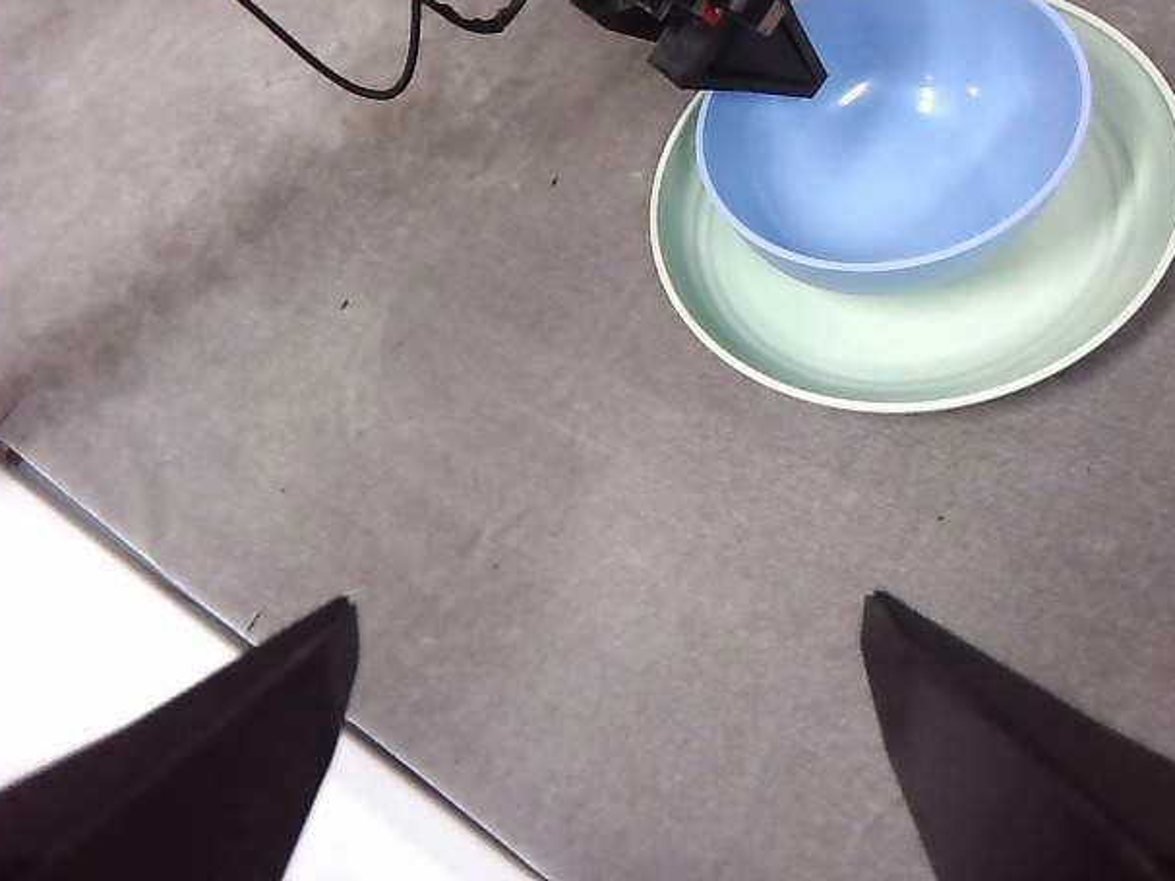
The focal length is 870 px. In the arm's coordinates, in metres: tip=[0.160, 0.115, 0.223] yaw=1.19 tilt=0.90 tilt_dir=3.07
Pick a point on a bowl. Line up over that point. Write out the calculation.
Bowl: pixel (903, 119)
Going straight down, the gripper lands at: (817, 765)
Gap right in the image ≈ 0.063 m
Gap up in the image ≈ 0.260 m
Image right, in the arm's axes = (cos(yaw), sin(yaw)) = (cos(1.19), sin(1.19)) = (0.372, 0.928)
Image up, in the arm's axes = (-sin(yaw), cos(yaw)) = (-0.928, 0.372)
Move = gap right · image right + gap up · image up = 0.063 · (0.372, 0.928) + 0.260 · (-0.928, 0.372) = (-0.218, 0.155) m
New position = tip + move = (0.160, 0.115) + (-0.218, 0.155) = (-0.058, 0.270) m
Length of the move = √((-0.218)² + 0.155²) = 0.267 m
Lined up to begin with (within 0.02 m)? 0.267 ≥ 0.02, so no
